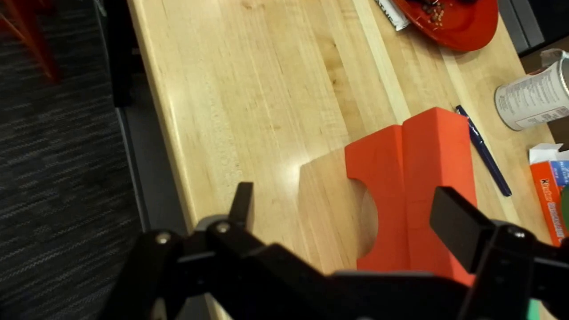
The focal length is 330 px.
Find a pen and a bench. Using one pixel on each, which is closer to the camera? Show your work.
Pen: at (485, 154), depth ≈ 44.2 cm
Bench: at (267, 98), depth ≈ 33.5 cm
Compare the depths: 33.5 < 44.2
Closer to the camera: bench
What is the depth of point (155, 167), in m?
1.257
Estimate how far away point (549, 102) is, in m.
0.443
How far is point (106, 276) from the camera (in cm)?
110.7
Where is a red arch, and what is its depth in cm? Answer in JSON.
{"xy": [390, 190], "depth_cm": 28.6}
